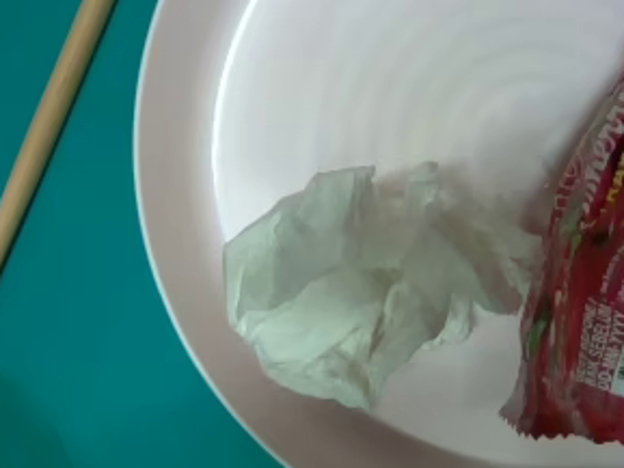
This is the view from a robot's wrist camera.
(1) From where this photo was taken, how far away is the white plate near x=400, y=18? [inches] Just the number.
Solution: 6.8
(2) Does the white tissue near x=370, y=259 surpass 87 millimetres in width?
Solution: no
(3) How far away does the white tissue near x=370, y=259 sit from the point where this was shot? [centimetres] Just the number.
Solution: 14.3
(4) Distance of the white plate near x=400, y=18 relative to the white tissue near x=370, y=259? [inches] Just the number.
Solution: 2.6
